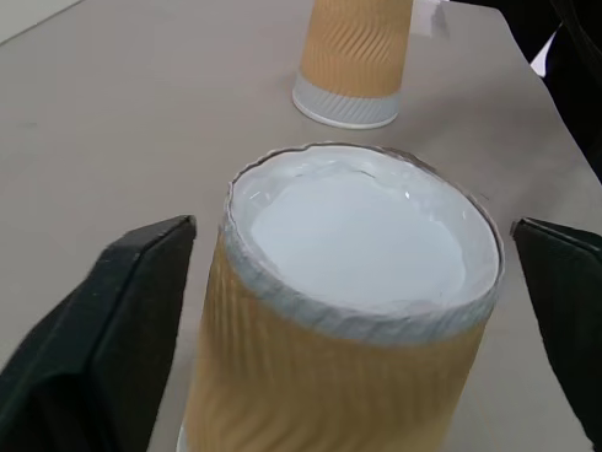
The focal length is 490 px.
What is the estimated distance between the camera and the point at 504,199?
24.5 cm

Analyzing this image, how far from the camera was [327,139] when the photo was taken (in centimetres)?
27.3

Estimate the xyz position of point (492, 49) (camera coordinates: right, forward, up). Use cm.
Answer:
(17.4, 43.0, 16.1)

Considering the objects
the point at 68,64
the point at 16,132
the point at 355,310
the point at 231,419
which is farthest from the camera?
the point at 68,64

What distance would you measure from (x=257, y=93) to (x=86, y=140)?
4.31 inches

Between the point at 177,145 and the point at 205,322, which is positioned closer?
the point at 205,322

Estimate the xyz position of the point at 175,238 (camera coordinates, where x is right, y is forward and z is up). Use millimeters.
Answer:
(-24, 93, -2)

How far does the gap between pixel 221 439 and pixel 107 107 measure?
0.23 m

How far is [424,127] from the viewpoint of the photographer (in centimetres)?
29.8

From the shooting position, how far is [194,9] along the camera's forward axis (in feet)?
1.39

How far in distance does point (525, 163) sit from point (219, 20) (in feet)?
0.91

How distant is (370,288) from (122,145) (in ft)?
0.67

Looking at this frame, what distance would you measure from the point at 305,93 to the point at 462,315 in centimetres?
23.5

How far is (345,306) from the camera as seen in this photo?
73 mm

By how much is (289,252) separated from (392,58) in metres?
0.23

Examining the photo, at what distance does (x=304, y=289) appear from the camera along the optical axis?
7.4 centimetres

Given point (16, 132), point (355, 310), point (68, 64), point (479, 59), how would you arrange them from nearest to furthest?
point (355, 310), point (16, 132), point (68, 64), point (479, 59)

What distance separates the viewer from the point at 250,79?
12.78 inches

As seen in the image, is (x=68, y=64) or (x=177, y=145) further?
(x=68, y=64)

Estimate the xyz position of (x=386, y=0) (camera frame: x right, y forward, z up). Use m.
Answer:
(0.046, 0.252, 0.120)

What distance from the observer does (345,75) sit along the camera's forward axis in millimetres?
274

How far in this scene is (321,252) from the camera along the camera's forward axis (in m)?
0.08

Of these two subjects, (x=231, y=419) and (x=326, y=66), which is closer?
(x=231, y=419)
